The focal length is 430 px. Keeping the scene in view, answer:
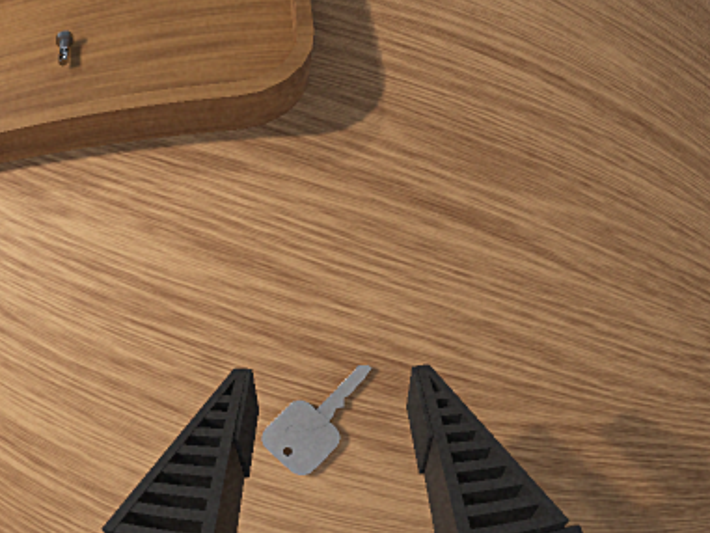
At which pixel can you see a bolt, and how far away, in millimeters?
[66,45], 187 millimeters

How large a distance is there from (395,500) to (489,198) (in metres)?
0.152

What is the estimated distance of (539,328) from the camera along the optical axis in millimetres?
201

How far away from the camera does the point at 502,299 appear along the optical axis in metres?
0.201

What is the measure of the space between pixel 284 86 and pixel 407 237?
3.55 inches

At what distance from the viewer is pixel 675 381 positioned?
20.7 centimetres

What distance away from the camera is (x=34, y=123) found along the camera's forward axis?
15.6cm

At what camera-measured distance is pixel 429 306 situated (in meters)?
0.195

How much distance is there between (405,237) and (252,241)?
70 millimetres

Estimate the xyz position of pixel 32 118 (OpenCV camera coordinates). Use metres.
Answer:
(-0.153, -0.069, 0.156)

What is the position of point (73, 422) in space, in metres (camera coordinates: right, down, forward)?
(-0.126, 0.072, 0.158)

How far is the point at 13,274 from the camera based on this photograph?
0.167m

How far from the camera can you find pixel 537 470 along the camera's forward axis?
184 millimetres

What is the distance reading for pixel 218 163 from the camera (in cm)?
19.5

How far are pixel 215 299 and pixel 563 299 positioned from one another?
0.561 feet

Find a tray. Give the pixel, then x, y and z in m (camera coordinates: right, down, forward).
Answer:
[127, 32], at (-0.132, -0.136, 0.202)
